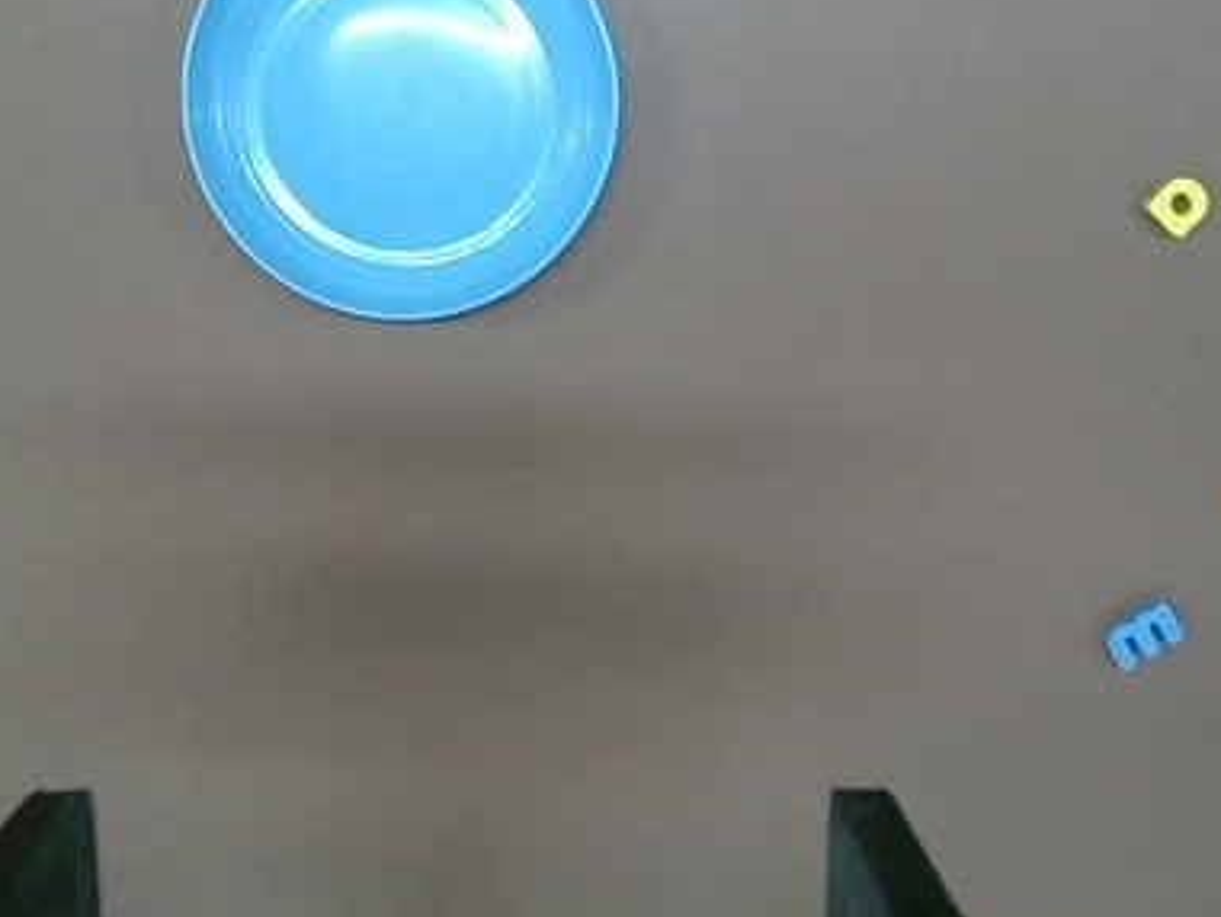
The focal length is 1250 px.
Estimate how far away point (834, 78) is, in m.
0.584
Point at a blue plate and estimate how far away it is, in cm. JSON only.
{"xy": [402, 78], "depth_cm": 57.4}
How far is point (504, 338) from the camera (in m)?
0.602
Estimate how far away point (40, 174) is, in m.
0.582
